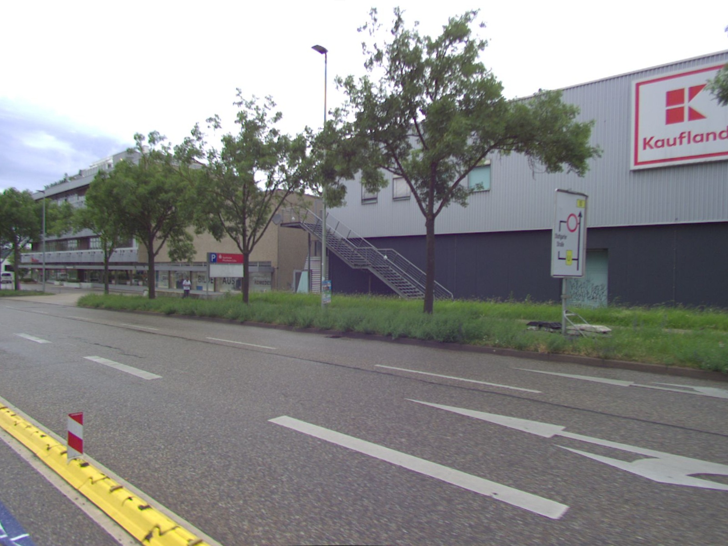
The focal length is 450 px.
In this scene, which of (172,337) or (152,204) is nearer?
(172,337)

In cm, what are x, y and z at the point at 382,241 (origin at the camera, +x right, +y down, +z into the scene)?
(120, -207, 3055)

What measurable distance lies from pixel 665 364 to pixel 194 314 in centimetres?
1669

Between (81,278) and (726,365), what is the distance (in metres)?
84.1

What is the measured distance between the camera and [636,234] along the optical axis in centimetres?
2161

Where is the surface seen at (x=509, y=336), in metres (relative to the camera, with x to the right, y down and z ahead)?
(3.29, 1.40, 10.45)

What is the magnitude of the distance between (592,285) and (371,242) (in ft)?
44.9

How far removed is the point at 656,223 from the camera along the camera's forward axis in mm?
21208

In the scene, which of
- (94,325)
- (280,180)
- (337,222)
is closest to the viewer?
(94,325)

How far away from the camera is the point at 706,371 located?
7849 millimetres

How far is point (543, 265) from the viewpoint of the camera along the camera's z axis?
952 inches

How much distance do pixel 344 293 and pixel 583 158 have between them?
15.3m

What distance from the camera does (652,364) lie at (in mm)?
8319

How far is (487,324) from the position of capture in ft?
35.8

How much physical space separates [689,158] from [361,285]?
19.2m

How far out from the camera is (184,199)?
64.7ft

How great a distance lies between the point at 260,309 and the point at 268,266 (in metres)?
24.7

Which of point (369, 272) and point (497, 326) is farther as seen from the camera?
point (369, 272)

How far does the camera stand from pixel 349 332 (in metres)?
13.1

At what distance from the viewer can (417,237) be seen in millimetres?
28956

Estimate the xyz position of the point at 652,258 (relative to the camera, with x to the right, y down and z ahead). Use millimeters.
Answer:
(13039, -654, 21241)

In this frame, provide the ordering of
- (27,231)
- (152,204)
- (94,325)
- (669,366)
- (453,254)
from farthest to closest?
(27,231)
(453,254)
(152,204)
(94,325)
(669,366)

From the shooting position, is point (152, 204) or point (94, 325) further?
point (152, 204)
